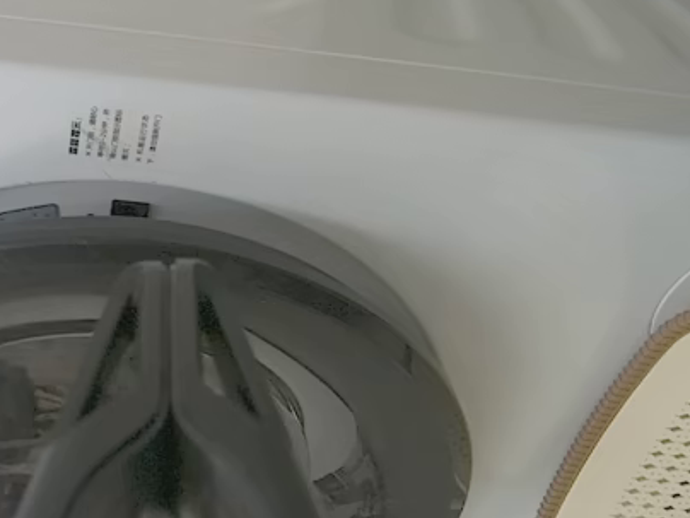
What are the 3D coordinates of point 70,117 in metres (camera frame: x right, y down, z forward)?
(-0.136, -0.069, 0.397)

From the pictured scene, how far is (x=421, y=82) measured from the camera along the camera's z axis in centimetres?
45.5

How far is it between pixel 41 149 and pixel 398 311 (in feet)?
0.682

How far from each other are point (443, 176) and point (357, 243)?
0.060m

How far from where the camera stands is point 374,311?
0.454 metres

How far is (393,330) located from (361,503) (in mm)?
166

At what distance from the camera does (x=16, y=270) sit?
1.295 ft

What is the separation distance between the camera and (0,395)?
0.506 m

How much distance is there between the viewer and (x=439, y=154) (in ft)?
1.505

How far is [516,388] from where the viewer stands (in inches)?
23.13

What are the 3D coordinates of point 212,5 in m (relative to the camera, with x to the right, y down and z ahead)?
(-0.075, -0.145, 0.470)

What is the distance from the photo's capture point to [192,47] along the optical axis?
1.403ft

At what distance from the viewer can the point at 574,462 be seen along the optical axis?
0.625 meters

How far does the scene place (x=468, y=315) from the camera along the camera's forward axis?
53.8 centimetres

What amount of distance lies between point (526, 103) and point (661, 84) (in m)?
0.099

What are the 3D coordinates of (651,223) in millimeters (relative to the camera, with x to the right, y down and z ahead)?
(164, -22, 516)
